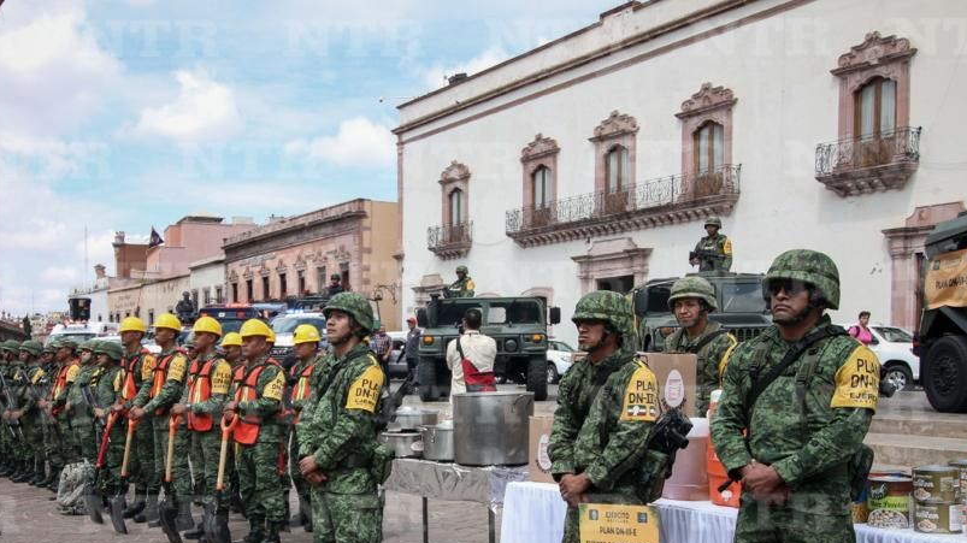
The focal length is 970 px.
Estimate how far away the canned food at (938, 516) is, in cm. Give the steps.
Edge pixels: (912, 518), (965, 518)
Real size ≈ 22.7 cm
Size in the image = 965 - 912 = 53 px
Depth = focal length * real size / size in the image = 970 * 22.7 / 53 = 415.5 cm
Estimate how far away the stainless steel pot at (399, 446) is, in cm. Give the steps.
Edge pixels: (384, 443), (423, 444)
Real size ≈ 28.2 cm
Size in the image = sqrt((423 - 384)^2 + (444 - 443)^2) = 39 px
Depth = focal length * real size / size in the image = 970 * 28.2 / 39 = 701.4 cm
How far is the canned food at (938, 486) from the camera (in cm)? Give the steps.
Edge pixels: (912, 485), (959, 485)
Real size ≈ 20.4 cm
Size in the image = 959 - 912 = 47 px
Depth = focal length * real size / size in the image = 970 * 20.4 / 47 = 421.0 cm
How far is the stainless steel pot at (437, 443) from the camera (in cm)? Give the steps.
Edge pixels: (439, 423), (439, 462)
Real size ≈ 26.6 cm
Size in the image = 462 - 423 = 39 px
Depth = focal length * real size / size in the image = 970 * 26.6 / 39 = 661.6 cm
